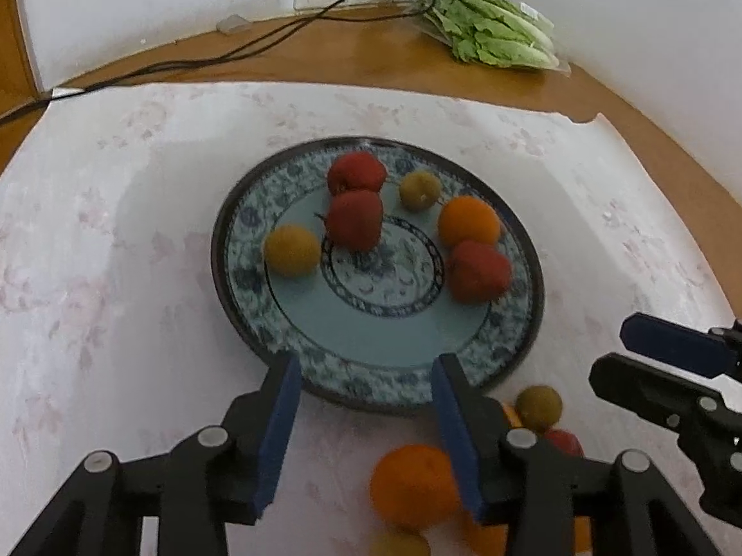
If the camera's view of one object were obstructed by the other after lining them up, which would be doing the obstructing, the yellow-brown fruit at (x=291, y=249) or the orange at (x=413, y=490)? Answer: the orange
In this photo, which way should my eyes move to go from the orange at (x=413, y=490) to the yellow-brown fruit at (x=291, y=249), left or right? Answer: left
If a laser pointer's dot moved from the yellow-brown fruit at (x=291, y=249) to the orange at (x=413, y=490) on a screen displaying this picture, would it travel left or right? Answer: right
